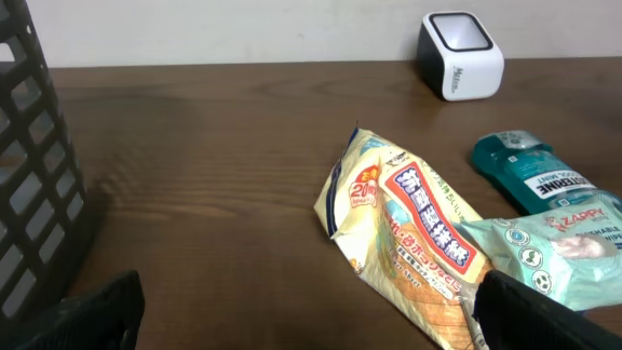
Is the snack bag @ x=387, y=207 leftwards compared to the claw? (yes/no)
no

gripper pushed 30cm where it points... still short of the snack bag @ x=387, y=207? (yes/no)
no

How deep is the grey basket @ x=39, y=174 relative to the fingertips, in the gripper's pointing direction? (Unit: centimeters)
10.5

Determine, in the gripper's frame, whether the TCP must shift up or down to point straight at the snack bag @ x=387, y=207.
down

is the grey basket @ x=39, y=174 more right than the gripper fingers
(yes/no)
no

